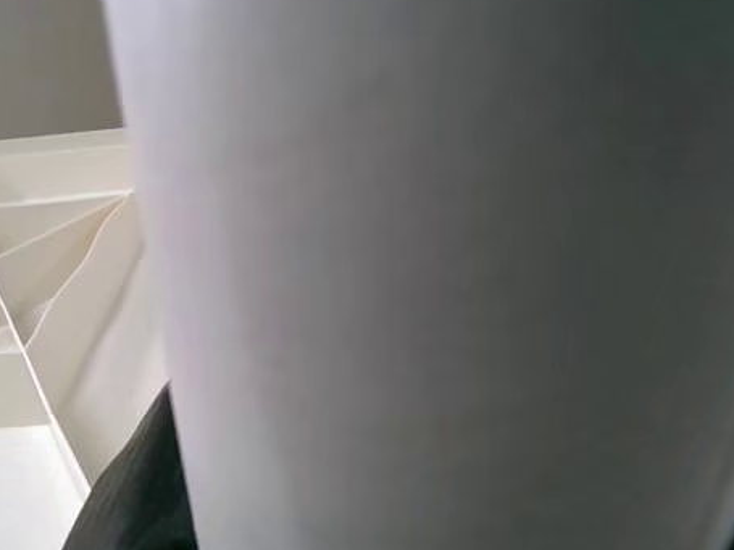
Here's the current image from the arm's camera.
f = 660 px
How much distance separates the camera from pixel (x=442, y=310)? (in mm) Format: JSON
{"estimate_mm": 48}
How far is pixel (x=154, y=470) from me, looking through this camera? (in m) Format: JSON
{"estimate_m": 0.064}
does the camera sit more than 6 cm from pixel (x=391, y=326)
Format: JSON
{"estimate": false}
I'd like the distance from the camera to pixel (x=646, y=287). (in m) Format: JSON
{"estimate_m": 0.048}
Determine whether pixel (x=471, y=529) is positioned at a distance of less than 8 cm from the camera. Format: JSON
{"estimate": true}
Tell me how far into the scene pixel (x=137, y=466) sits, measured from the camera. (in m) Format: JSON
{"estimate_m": 0.063}
